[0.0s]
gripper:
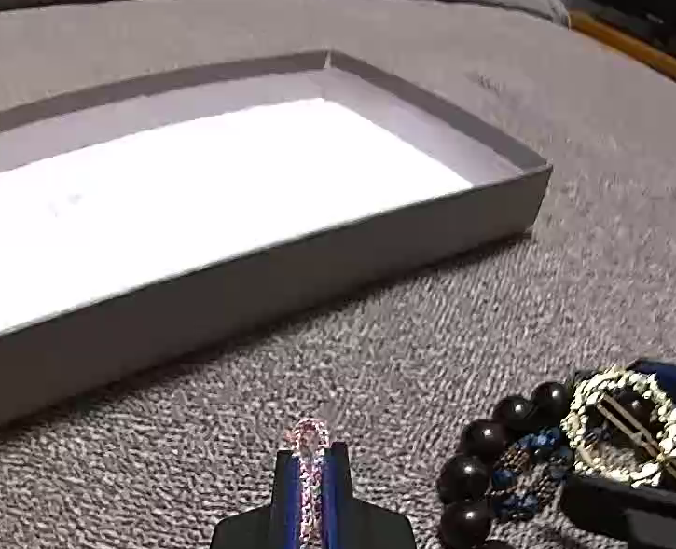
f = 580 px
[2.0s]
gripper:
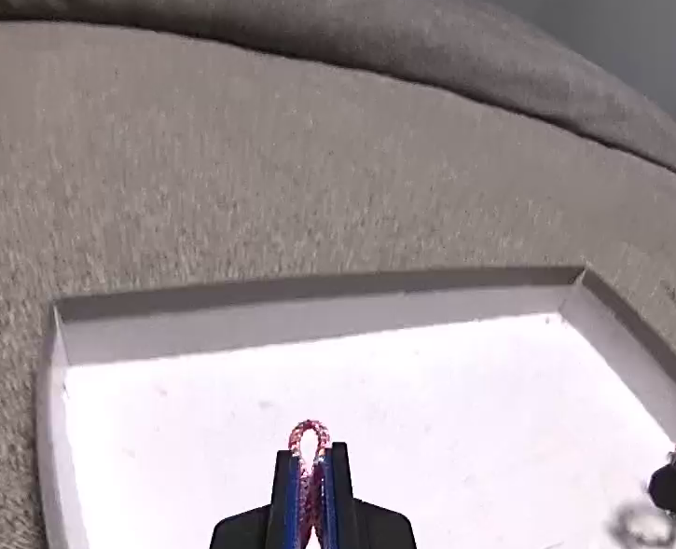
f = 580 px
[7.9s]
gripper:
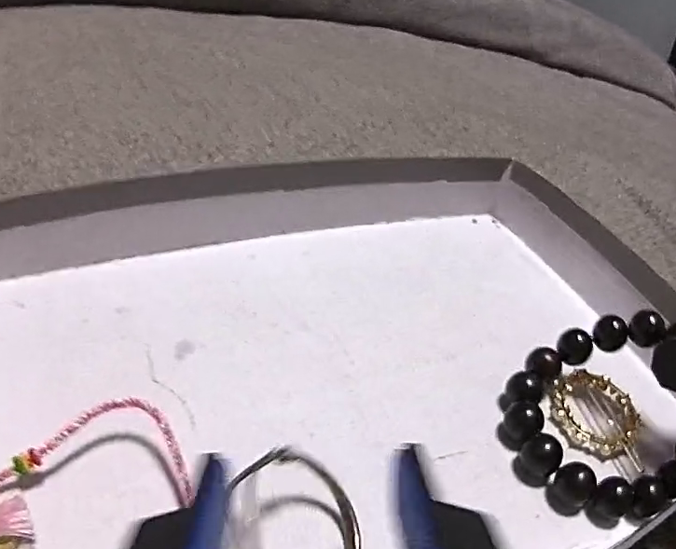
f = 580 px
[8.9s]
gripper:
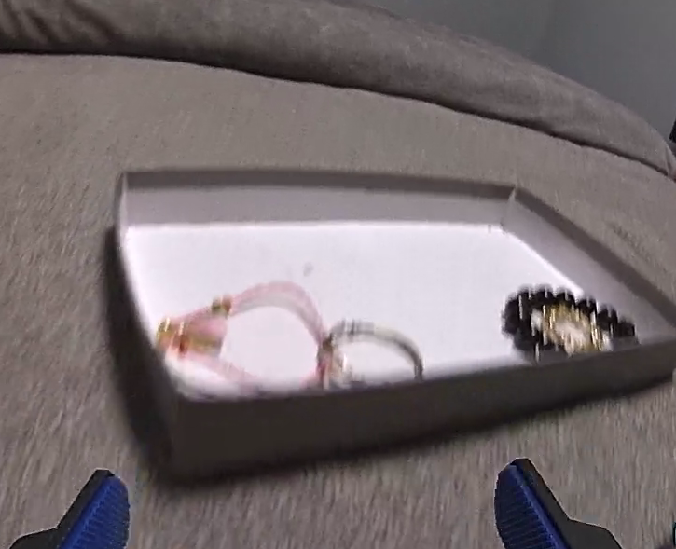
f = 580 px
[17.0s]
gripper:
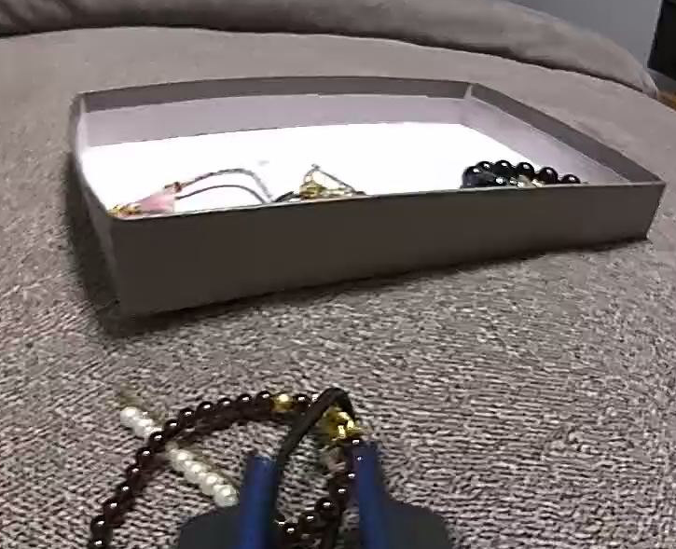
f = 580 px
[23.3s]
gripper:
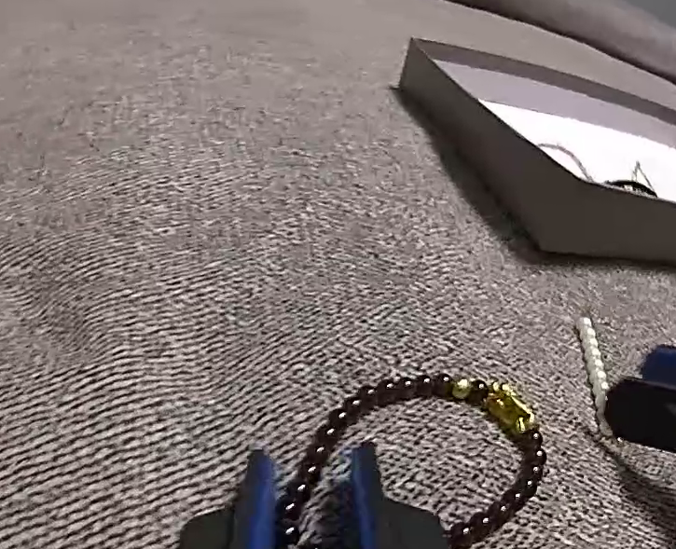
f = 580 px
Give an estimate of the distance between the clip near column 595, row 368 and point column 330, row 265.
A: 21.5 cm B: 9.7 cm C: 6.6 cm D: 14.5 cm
B
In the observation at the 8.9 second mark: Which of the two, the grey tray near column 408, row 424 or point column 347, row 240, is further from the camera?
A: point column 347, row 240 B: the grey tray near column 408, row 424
A
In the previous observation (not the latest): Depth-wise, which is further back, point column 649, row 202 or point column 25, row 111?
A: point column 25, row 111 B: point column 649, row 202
A
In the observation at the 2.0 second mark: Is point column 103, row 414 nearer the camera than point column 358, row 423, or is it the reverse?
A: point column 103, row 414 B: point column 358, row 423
A
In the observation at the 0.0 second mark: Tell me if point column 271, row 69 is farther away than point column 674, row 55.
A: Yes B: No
B
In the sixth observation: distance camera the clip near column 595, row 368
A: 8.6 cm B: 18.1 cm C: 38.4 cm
B
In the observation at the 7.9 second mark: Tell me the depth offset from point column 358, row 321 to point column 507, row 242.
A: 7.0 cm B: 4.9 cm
A
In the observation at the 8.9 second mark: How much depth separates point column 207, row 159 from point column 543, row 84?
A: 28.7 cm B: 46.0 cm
B
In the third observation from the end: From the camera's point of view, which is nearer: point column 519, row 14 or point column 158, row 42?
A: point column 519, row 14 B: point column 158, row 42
B
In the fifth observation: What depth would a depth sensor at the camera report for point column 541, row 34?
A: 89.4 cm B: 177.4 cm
A
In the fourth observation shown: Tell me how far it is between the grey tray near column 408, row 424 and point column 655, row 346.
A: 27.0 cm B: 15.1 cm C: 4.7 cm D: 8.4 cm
B
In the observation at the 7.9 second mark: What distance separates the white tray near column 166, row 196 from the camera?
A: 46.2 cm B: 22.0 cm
B
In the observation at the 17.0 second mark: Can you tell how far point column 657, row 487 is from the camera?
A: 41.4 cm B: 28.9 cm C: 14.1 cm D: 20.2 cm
C
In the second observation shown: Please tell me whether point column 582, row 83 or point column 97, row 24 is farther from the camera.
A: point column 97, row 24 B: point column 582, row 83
B
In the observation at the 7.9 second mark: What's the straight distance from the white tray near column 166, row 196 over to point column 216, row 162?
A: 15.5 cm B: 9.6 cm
B
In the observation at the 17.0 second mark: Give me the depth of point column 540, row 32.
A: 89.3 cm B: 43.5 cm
A
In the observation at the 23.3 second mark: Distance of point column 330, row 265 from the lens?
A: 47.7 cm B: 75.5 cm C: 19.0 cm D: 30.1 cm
C
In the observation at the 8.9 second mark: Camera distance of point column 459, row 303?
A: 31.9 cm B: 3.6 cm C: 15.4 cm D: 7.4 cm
A
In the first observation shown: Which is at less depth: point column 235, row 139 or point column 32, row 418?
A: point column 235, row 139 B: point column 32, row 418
B
